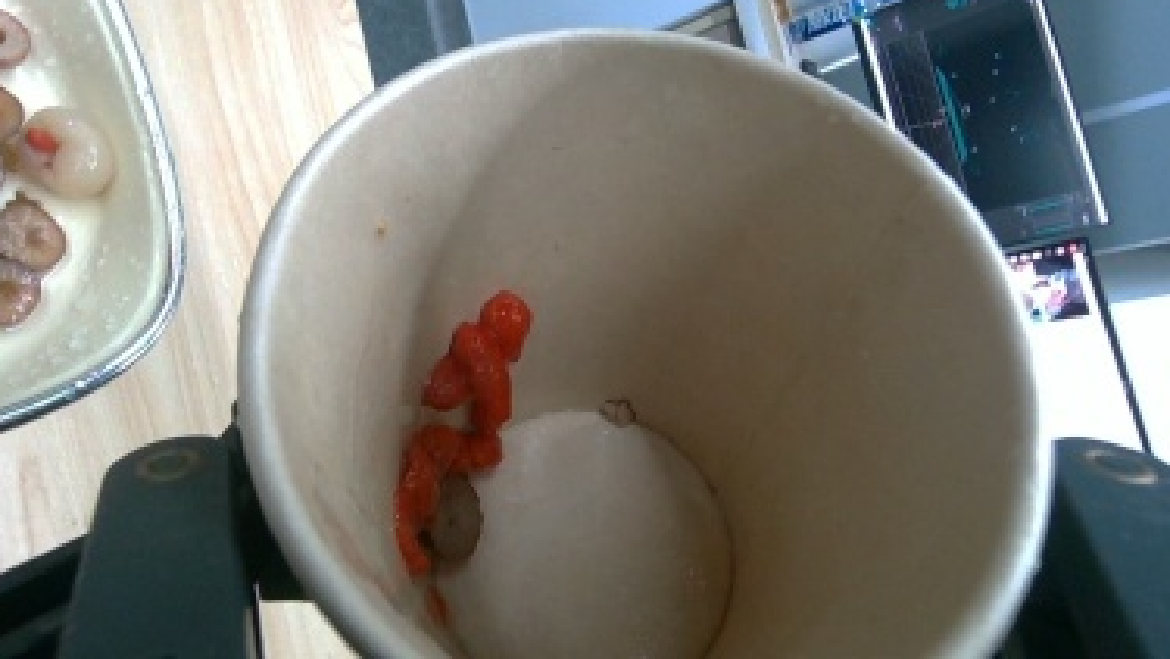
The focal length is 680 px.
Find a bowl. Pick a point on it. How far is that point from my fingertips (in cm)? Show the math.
Where the fingertips would meet: at (591, 323), depth ≈ 11.2 cm
Bowl: at (606, 160), depth ≈ 10.5 cm
Ahead = object depth - fingertip depth = 10.5 - 11.2 = -0.7 cm
Right of the fingertips ≈ 0.2 cm
Down from the fingertips ≈ -2.6 cm
Straight-line distance = √(ahead² + right² + down²) = √((-0.7)² + 0.2² + (-2.6)²) = 2.7 cm
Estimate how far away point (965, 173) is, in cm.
150.7
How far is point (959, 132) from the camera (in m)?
1.507
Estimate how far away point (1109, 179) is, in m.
1.637
